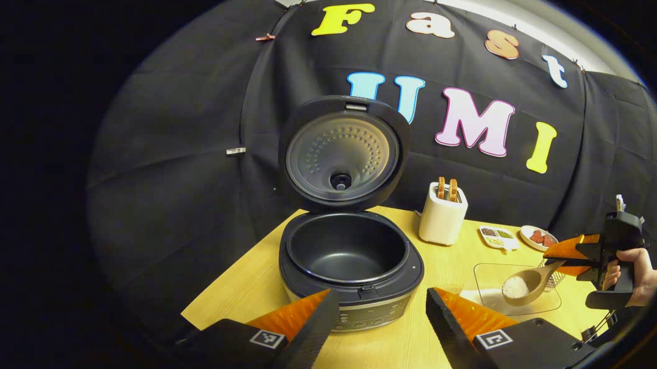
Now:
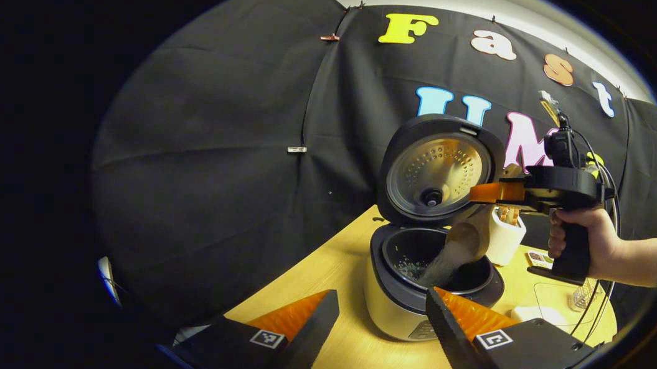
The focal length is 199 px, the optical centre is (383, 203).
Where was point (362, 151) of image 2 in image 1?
hidden
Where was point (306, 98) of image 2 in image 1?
[242, 98]
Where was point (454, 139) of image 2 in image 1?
[346, 117]
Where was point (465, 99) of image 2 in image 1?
[398, 79]
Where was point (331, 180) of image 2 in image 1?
[272, 176]
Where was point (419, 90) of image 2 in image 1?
[350, 76]
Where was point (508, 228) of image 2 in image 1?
[448, 205]
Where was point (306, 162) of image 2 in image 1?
[246, 162]
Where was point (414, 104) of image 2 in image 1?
[345, 90]
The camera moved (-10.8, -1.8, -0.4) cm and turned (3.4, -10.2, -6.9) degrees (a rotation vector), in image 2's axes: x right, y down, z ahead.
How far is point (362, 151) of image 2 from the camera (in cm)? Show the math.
In image 1: hidden, so can't triangulate
Depth ≈ 89.3 cm
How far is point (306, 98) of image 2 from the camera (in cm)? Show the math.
In image 1: (242, 98)
Lens distortion: too large to triangulate
Depth ≈ 78.0 cm
